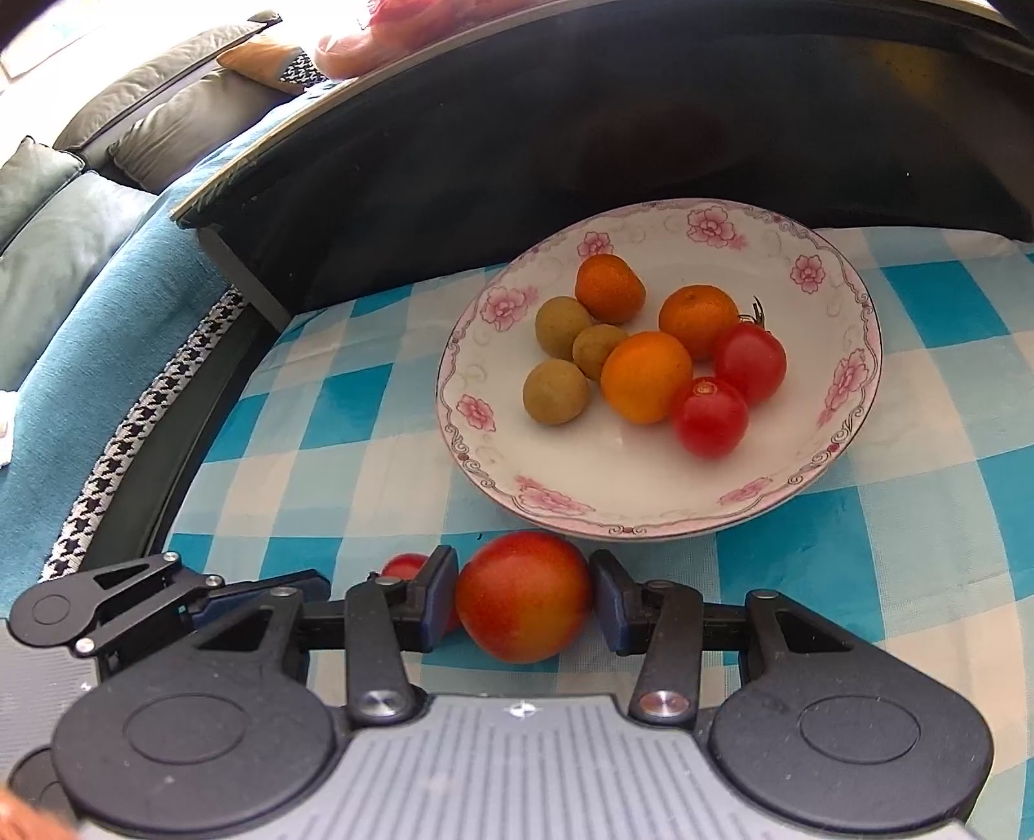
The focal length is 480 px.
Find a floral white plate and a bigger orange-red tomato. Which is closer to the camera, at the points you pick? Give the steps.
Floral white plate: pixel (582, 464), depth ≈ 18.9 cm
Bigger orange-red tomato: pixel (523, 595), depth ≈ 12.2 cm
Compare the depths: 12.2 < 18.9
Answer: bigger orange-red tomato
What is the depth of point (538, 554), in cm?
12.8
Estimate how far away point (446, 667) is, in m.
0.172
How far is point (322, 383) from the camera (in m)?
0.303
